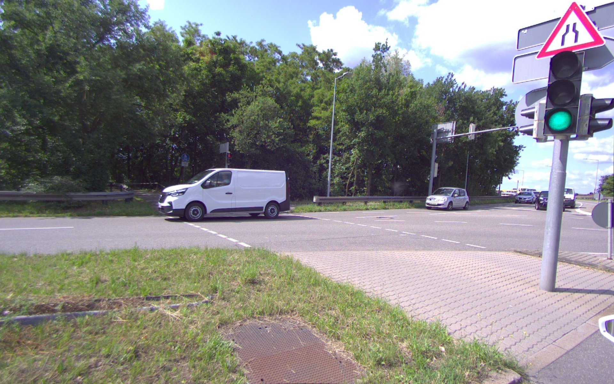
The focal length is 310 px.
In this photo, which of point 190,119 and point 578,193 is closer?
point 190,119

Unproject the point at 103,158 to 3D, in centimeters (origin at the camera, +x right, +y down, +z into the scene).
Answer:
(-934, -155, 1430)

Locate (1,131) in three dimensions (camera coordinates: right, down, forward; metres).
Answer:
(-12.83, -2.53, 13.10)

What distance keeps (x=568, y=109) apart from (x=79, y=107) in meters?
17.7

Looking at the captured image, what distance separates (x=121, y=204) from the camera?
44.2ft

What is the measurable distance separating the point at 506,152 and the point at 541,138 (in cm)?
4209

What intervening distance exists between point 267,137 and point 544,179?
51.6ft

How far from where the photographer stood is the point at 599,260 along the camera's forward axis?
6678 mm

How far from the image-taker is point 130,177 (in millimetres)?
37583

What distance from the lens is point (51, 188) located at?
38.9 ft

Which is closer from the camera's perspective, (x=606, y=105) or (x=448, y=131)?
(x=606, y=105)

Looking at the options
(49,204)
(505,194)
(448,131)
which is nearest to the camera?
(49,204)

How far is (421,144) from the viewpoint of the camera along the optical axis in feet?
108

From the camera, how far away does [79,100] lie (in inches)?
549

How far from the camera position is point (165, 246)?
6190 millimetres

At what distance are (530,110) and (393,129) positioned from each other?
20969 millimetres

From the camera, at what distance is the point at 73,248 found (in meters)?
5.06

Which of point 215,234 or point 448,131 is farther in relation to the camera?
point 448,131

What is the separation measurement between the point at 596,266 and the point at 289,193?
9838 mm

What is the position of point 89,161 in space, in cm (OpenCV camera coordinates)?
(-978, -141, 1399)

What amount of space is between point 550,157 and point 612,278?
2780 millimetres

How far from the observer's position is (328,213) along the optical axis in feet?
50.0

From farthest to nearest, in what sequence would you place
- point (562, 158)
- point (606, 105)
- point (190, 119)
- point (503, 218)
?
1. point (190, 119)
2. point (503, 218)
3. point (562, 158)
4. point (606, 105)
